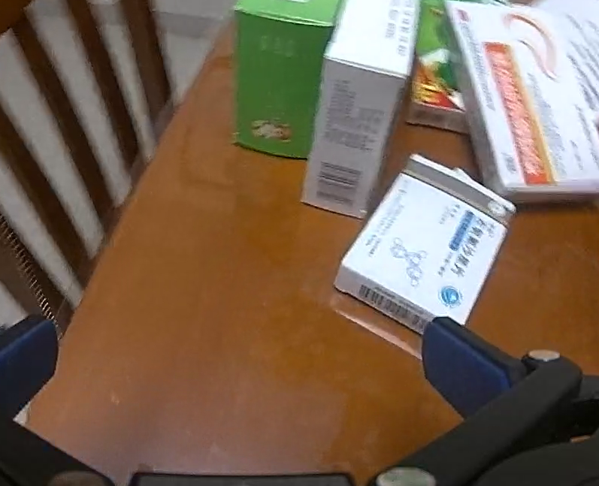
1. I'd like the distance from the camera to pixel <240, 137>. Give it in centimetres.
It's about 29.4 cm away.
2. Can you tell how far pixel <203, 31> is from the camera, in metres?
1.360 m, roughly.
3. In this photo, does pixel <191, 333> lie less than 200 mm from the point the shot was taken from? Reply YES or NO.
NO
